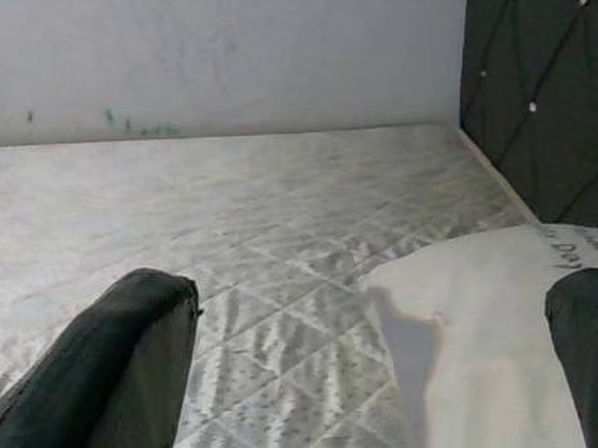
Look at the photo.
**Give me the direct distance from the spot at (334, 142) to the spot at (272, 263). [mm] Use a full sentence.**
The spot at (272, 263) lies at a distance from the spot at (334, 142) of about 521 millimetres.

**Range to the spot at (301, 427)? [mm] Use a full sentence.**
The depth of the spot at (301, 427) is 599 millimetres.

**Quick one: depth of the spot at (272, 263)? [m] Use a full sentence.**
The distance between the lens and the spot at (272, 263) is 0.888 metres.

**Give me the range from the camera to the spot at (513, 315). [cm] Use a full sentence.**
The distance from the camera to the spot at (513, 315) is 48.8 centimetres.

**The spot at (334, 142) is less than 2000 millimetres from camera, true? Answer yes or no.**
Yes.

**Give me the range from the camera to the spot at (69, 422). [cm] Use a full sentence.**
Relative to the camera, the spot at (69, 422) sits at a depth of 6.1 centimetres.

